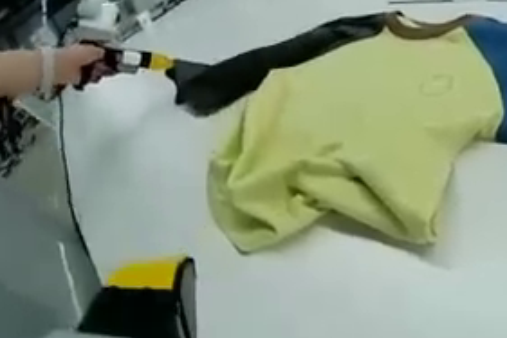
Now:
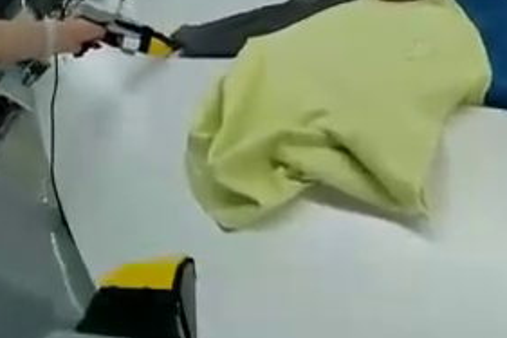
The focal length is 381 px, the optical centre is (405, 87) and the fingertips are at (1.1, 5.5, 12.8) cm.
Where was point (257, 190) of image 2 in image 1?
[273, 216]
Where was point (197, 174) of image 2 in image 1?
[216, 199]
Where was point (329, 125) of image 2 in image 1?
[345, 157]
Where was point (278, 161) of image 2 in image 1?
[296, 189]
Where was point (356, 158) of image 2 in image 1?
[370, 188]
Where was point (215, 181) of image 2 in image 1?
[233, 206]
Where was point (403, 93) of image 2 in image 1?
[416, 127]
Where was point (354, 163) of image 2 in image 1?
[368, 193]
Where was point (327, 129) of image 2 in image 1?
[343, 160]
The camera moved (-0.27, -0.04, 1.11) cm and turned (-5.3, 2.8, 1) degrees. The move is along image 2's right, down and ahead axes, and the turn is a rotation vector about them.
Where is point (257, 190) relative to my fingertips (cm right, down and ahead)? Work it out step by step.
Same point in image 1: (273, 216)
Lens distortion: too large to triangulate
Depth by eye ≈ 23.9 cm
Right of the camera ≈ -10.1 cm
Down from the camera ≈ 7.0 cm
Offset = (right, down, depth) − fingertips = (-10.1, 7.0, 23.9) − (1.1, 5.5, 12.8) = (-11.2, 1.5, 11.1) cm
Between the fingers? no
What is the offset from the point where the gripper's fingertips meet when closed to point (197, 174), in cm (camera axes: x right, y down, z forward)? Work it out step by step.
Same point in image 1: (216, 199)
Lens distortion: too large to triangulate
Depth by eye ≈ 27.6 cm
Right of the camera ≈ -17.2 cm
Down from the camera ≈ 7.2 cm
Offset = (right, down, depth) − fingertips = (-17.2, 7.2, 27.6) − (1.1, 5.5, 12.8) = (-18.3, 1.7, 14.8) cm
Between the fingers? no
